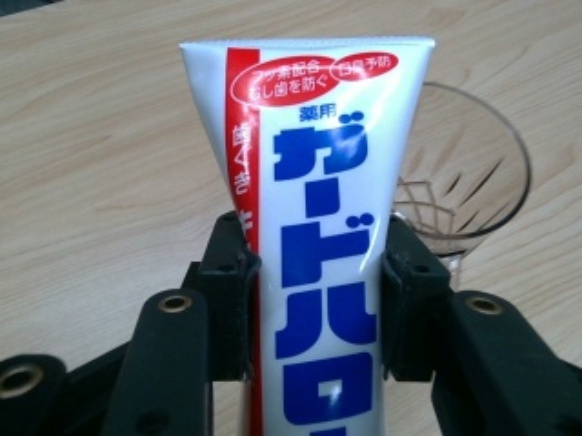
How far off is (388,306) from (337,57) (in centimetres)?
5.1

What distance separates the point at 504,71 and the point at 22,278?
38.5cm

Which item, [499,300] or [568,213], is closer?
[499,300]

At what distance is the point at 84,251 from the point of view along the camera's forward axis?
237 mm

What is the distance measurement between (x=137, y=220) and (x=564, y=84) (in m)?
0.345

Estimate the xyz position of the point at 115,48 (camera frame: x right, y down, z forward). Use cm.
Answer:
(-14.8, -14.3, 32.3)

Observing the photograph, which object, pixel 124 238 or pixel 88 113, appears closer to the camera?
pixel 124 238

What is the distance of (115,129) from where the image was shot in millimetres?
282

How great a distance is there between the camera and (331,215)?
8.2cm

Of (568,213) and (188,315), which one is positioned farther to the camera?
(568,213)

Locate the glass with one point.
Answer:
(464,182)

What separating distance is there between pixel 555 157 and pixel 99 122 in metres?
0.332

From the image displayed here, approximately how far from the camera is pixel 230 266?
0.252 ft

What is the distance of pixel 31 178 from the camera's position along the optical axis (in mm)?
259

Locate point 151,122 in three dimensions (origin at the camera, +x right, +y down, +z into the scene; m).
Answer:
(-0.104, -0.071, 0.287)

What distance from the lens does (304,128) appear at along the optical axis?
0.079 m

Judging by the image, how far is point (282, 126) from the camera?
79 millimetres

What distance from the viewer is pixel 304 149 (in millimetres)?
80
